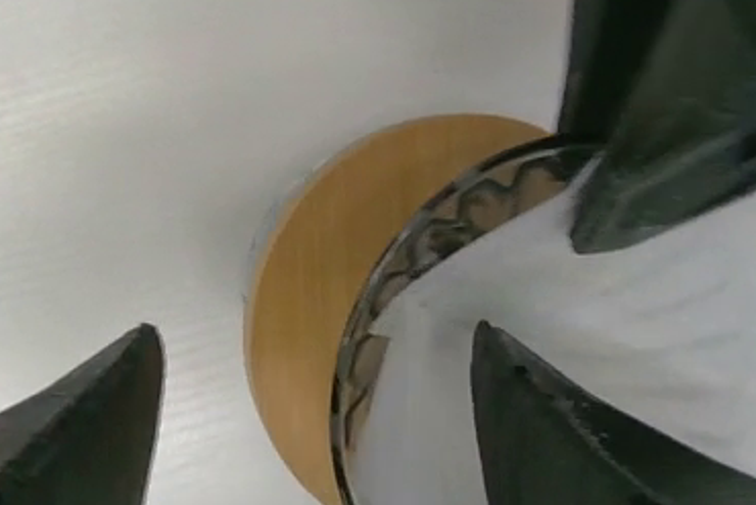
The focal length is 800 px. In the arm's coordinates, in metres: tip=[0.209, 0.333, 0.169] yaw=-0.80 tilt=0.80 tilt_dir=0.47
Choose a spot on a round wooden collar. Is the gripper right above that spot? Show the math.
Round wooden collar: at (334, 230)
Spot straight below the gripper: (247, 288)
Offset right in the picture ≈ 0.022 m
Offset up in the picture ≈ 0.015 m
Picture right, in the arm's axes = (cos(yaw), sin(yaw)) = (cos(-0.80), sin(-0.80)) = (0.697, -0.717)
Picture up, in the arm's axes = (-sin(yaw), cos(yaw)) = (0.717, 0.697)
Move = offset right · picture right + offset up · picture up = 0.022 · (0.697, -0.717) + 0.015 · (0.717, 0.697) = (0.026, -0.005) m
New position = tip + move = (0.209, 0.333) + (0.026, -0.005) = (0.235, 0.328) m
Length of the move = √(0.026² + (-0.005)²) = 0.026 m
Lined up (within 0.02 m)? 0.026 ≥ 0.02, so no
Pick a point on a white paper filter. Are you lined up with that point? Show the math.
White paper filter: at (685, 328)
Spot straight below the gripper: (247, 288)
Offset right in the picture ≈ 0.078 m
Offset up in the picture ≈ 0.000 m
Picture right, in the arm's axes = (cos(yaw), sin(yaw)) = (cos(-0.80), sin(-0.80)) = (0.697, -0.717)
Picture up, in the arm's axes = (-sin(yaw), cos(yaw)) = (0.717, 0.697)
Move = offset right · picture right + offset up · picture up = 0.078 · (0.697, -0.717) + 0.000 · (0.717, 0.697) = (0.054, -0.056) m
New position = tip + move = (0.209, 0.333) + (0.054, -0.056) = (0.263, 0.277) m
Length of the move = √(0.054² + (-0.056)²) = 0.078 m
Lined up (within 0.02 m)? 0.078 ≥ 0.02, so no
